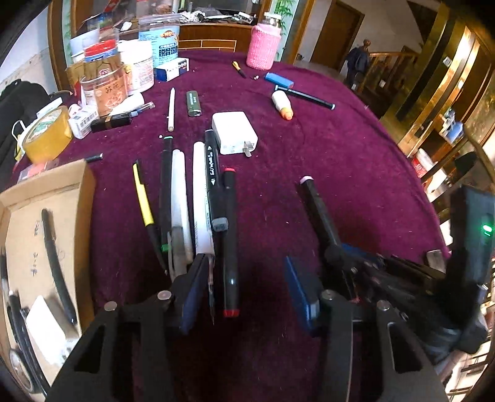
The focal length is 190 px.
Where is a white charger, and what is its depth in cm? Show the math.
Location: (234, 132)
Edges: (215, 134), (256, 134)
Apparent span = 256 − 215 = 41 px
Real span ≈ 4.9 cm
Depth = focal length × real span ÷ apparent span = 190 × 4.9 ÷ 41 = 22.7 cm
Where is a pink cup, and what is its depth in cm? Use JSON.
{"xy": [263, 46], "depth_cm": 36.9}
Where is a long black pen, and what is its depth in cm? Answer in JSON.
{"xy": [305, 96], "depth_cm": 35.9}
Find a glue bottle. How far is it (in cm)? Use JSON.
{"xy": [281, 103], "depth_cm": 29.7}
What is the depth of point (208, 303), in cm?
13.8
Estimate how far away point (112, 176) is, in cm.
18.3
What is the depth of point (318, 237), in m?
0.190
